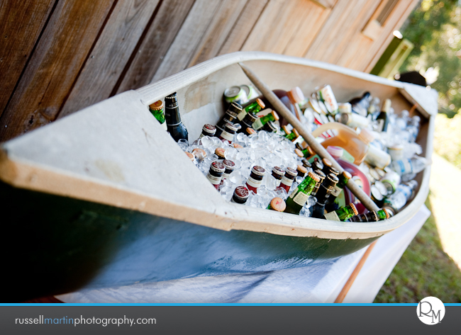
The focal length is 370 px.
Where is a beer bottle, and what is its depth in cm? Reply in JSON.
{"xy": [174, 118], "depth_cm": 106.4}
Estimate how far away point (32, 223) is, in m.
0.589
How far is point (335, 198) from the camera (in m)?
1.294
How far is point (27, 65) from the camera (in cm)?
111.3
